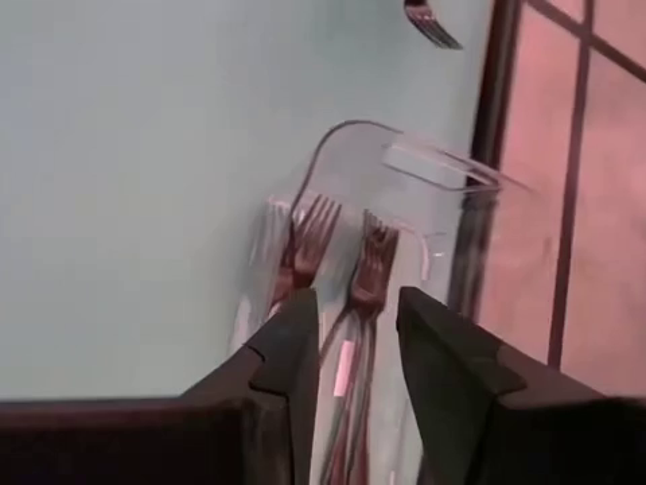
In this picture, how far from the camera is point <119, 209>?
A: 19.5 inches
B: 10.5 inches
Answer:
B
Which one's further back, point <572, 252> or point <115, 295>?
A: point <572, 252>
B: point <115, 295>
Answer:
A
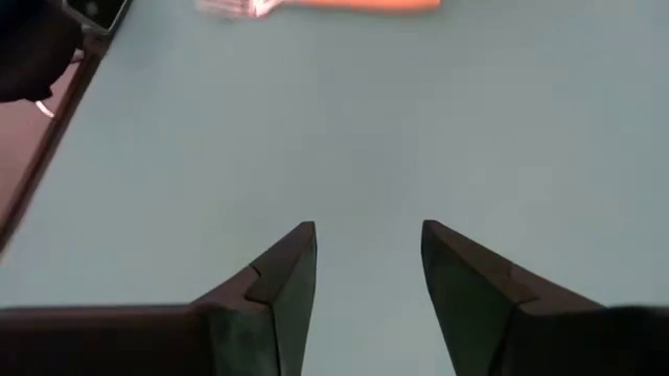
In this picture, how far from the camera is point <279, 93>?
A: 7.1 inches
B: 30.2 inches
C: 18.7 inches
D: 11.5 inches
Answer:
D
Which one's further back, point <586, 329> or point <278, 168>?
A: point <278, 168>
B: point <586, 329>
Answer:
A
